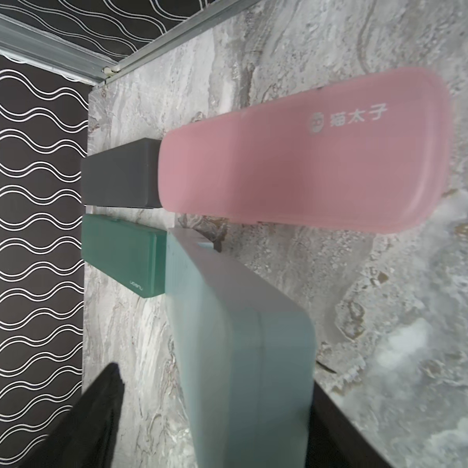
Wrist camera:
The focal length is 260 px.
Query: If the camera stays put, does the pink pencil case @ (x=308, y=161) need to go right or left to end up horizontally centred? Return JSON.
Result: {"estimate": "left"}
Query: does moving the pale blue pencil case @ (x=239, y=344) to the pink pencil case @ (x=308, y=161) mean bringing it closer to the camera or farther from the camera? Return JSON.
Result: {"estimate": "farther"}
Query: Would the pink pencil case @ (x=308, y=161) turn out narrow enough for fingers spreading to 20 centimetres? Return JSON.
Result: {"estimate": true}
Query: Is the pale blue pencil case @ (x=239, y=344) down or up from the pink pencil case @ (x=308, y=161) as it appears in the image? Return JSON.
Result: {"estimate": "down"}
